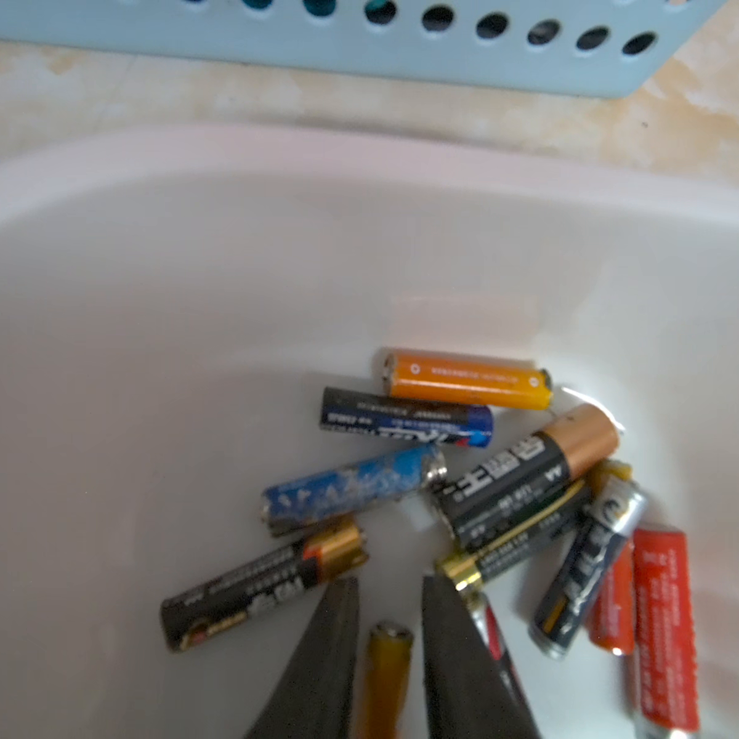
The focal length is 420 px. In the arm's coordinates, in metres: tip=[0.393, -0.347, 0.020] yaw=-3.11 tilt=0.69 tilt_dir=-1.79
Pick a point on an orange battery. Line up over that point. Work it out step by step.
Orange battery: at (420, 375)
Going straight down, the gripper lands at: (382, 589)
Gap right in the image ≈ 0.009 m
Gap up in the image ≈ 0.048 m
Image right, in the arm's axes = (cos(yaw), sin(yaw)) = (cos(-3.11), sin(-3.11)) = (-1.000, -0.032)
Image up, in the arm's axes = (-sin(yaw), cos(yaw)) = (0.032, -1.000)
Move = gap right * image right + gap up * image up = 0.009 * (-1.000, -0.032) + 0.048 * (0.032, -1.000) = (-0.007, -0.048) m
Target = tip + move = (0.393, -0.347) + (-0.007, -0.048) = (0.386, -0.395) m
Length of the move = sqrt((-0.007)^2 + (-0.048)^2) = 0.049 m
Lined up before the move (within 0.02 m)? 0.049 >= 0.02, so no
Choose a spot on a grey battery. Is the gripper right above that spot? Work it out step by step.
Grey battery: at (428, 422)
Going straight down, the gripper lands at: (382, 589)
Gap right in the image ≈ 0.010 m
Gap up in the image ≈ 0.038 m
Image right, in the arm's axes = (cos(yaw), sin(yaw)) = (cos(-3.11), sin(-3.11)) = (-1.000, -0.032)
Image up, in the arm's axes = (-sin(yaw), cos(yaw)) = (0.032, -1.000)
Move = gap right * image right + gap up * image up = 0.010 * (-1.000, -0.032) + 0.038 * (0.032, -1.000) = (-0.009, -0.038) m
Target = tip + move = (0.393, -0.347) + (-0.009, -0.038) = (0.384, -0.385) m
Length of the move = sqrt((-0.009)^2 + (-0.038)^2) = 0.039 m
Lined up (within 0.02 m)? 0.039 >= 0.02, so no
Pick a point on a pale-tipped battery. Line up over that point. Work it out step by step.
Pale-tipped battery: at (351, 488)
Going straight down, the gripper lands at: (382, 589)
Gap right in the image ≈ -0.008 m
Gap up in the image ≈ 0.023 m
Image right, in the arm's axes = (cos(yaw), sin(yaw)) = (cos(-3.11), sin(-3.11)) = (-1.000, -0.032)
Image up, in the arm's axes = (-sin(yaw), cos(yaw)) = (0.032, -1.000)
Move = gap right * image right + gap up * image up = -0.008 * (-1.000, -0.032) + 0.023 * (0.032, -1.000) = (0.009, -0.023) m
Target = tip + move = (0.393, -0.347) + (0.009, -0.023) = (0.402, -0.370) m
Length of the move = sqrt(0.009^2 + (-0.023)^2) = 0.025 m
Lined up before the move (within 0.02 m)? 0.025 >= 0.02, so no
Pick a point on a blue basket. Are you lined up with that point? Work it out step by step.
Blue basket: at (573, 47)
Going straight down, the gripper lands at: (382, 589)
Gap right in the image ≈ 0.049 m
Gap up in the image ≈ 0.134 m
Image right, in the arm's axes = (cos(yaw), sin(yaw)) = (cos(-3.11), sin(-3.11)) = (-1.000, -0.032)
Image up, in the arm's axes = (-sin(yaw), cos(yaw)) = (0.032, -1.000)
Move = gap right * image right + gap up * image up = 0.049 * (-1.000, -0.032) + 0.134 * (0.032, -1.000) = (-0.045, -0.136) m
Target = tip + move = (0.393, -0.347) + (-0.045, -0.136) = (0.348, -0.483) m
Length of the move = sqrt((-0.045)^2 + (-0.136)^2) = 0.143 m
Lined up (within 0.02 m)? 0.143 >= 0.02, so no
